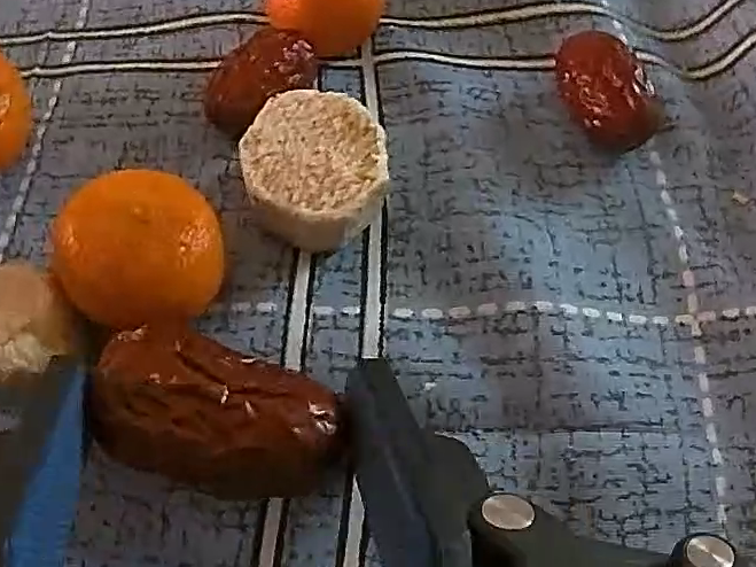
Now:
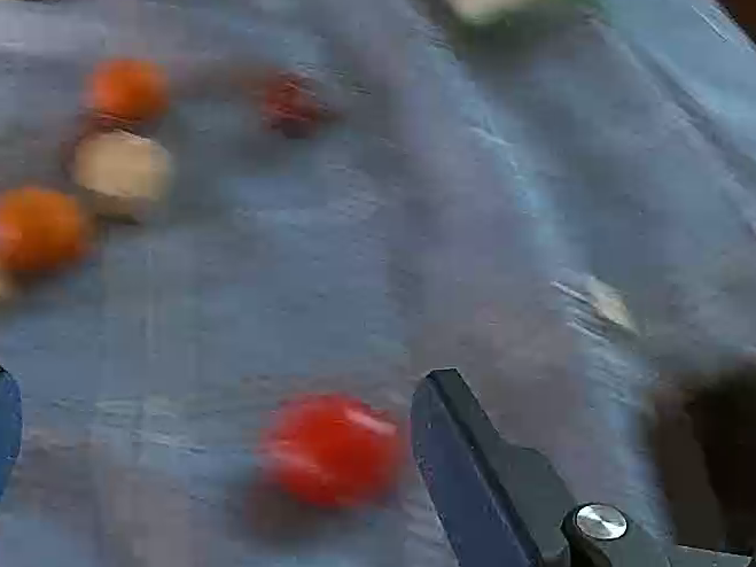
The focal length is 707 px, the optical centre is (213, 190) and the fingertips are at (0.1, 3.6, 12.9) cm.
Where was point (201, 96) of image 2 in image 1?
[437, 21]
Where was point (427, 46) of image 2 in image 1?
out of view
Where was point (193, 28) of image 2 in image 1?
out of view
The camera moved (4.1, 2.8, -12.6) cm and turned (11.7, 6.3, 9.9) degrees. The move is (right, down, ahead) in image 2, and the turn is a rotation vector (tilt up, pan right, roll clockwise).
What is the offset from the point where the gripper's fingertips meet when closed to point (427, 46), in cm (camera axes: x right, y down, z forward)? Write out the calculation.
In image 1: out of view, so can't triangulate
Depth by eye ≈ 28.6 cm
Right of the camera ≈ 9.1 cm
Down from the camera ≈ -6.1 cm
Offset = (right, down, depth) - fingertips = (9.1, -6.1, 28.6) - (0.1, 3.6, 12.9) = (9.0, -9.7, 15.7) cm
Between the fingers? no
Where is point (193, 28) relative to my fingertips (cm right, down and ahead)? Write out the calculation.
In image 1: out of view, so can't triangulate
Depth by eye ≈ 34.6 cm
Right of the camera ≈ -1.0 cm
Down from the camera ≈ -8.1 cm
Offset = (right, down, depth) - fingertips = (-1.0, -8.1, 34.6) - (0.1, 3.6, 12.9) = (-1.1, -11.7, 21.7) cm
Between the fingers? no
